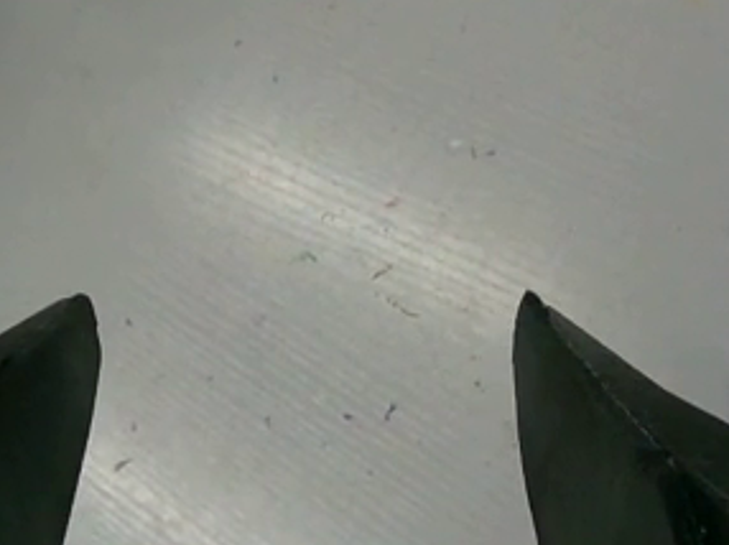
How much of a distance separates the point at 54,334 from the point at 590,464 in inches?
2.67

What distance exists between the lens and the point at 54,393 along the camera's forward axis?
0.128m

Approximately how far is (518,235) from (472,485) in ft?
0.296

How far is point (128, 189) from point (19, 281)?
62mm

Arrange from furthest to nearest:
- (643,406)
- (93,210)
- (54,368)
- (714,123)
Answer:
(93,210) → (714,123) → (54,368) → (643,406)

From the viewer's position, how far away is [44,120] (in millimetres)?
445

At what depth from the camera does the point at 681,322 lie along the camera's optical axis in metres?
0.345

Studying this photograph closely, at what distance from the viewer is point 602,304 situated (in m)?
0.354

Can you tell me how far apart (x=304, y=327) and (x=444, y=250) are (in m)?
0.061

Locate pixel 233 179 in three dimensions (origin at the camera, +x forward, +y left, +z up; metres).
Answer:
(0.410, 0.054, 0.039)

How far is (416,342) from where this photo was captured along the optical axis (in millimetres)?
370

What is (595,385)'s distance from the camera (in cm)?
10.8

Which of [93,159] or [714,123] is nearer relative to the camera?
[714,123]

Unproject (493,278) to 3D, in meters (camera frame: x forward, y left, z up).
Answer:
(0.368, -0.047, -0.002)

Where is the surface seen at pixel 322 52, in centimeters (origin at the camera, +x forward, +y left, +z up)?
(41.2, 1.8, 9.2)

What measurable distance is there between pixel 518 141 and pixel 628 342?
0.085 m

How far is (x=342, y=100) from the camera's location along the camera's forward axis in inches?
15.91

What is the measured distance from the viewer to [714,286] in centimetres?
34.4

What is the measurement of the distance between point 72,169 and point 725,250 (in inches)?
10.59

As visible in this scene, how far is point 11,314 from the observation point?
0.424 m

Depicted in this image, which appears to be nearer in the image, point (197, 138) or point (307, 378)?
point (307, 378)

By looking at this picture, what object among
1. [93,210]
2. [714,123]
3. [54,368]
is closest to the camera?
[54,368]

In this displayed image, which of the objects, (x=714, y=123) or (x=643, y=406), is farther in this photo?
(x=714, y=123)
